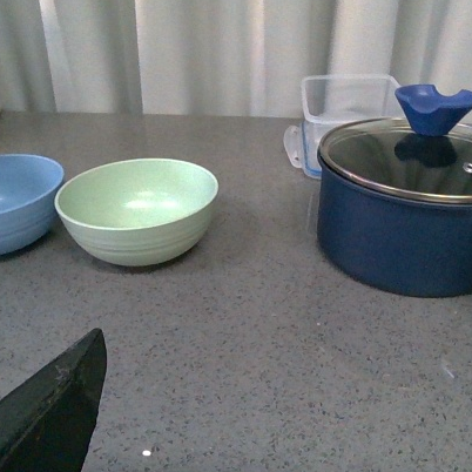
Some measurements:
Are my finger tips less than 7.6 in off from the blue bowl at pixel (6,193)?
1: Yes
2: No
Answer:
2
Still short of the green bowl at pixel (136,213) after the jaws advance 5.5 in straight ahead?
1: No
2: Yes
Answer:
2
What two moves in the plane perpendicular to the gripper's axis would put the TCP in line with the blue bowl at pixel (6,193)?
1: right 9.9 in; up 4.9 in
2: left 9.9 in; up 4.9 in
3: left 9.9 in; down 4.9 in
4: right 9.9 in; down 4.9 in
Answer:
3
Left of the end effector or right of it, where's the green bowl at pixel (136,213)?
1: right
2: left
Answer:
2
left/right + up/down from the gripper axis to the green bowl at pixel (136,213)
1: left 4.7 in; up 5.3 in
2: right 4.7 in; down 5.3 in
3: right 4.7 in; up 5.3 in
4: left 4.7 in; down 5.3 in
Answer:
4
